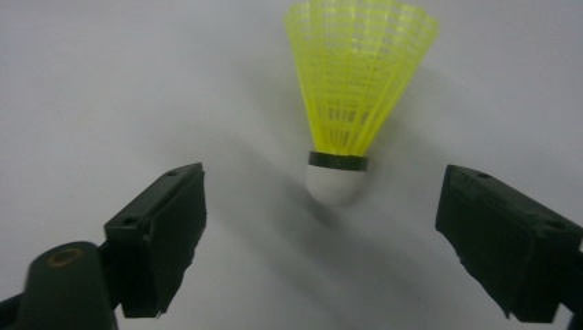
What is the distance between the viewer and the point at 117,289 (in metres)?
0.067

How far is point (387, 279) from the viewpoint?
0.142m

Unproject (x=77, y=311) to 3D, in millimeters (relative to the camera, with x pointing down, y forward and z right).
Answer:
(25, 50, -36)

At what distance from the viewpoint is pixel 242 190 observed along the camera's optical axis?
0.495 ft

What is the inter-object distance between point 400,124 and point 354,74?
0.175ft

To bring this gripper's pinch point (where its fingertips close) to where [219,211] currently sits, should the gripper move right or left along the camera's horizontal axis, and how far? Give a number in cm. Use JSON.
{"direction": "left", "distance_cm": 4.5}

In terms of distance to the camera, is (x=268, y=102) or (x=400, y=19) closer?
(x=400, y=19)

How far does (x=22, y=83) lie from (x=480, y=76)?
250 mm

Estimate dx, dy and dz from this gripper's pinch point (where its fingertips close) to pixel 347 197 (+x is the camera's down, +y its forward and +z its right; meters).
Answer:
(0.008, 0.018, 0.016)

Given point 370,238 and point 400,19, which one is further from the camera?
point 370,238

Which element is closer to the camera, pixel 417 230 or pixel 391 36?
pixel 391 36

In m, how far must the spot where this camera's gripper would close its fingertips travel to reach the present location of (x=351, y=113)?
0.033

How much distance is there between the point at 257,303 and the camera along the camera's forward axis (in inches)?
5.55

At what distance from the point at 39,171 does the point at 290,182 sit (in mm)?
131

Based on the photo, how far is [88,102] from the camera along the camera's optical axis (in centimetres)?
16.1

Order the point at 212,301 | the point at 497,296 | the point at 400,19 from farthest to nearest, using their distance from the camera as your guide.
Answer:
the point at 212,301 → the point at 400,19 → the point at 497,296

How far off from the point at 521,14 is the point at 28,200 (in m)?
0.284

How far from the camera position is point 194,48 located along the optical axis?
0.166 meters

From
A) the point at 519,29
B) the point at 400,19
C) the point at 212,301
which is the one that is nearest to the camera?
the point at 400,19

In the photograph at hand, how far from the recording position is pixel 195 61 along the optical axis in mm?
165

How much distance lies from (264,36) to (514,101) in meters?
0.139

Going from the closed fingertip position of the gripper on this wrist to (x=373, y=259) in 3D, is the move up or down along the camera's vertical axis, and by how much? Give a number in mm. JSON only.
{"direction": "down", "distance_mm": 39}

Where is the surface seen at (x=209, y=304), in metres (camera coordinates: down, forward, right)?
(0.066, 0.141, -0.039)

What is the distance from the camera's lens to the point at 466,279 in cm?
14.1

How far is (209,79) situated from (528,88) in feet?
0.563

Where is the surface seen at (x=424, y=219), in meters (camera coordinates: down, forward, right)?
(0.027, 0.147, 0.066)

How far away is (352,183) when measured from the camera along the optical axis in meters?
0.127
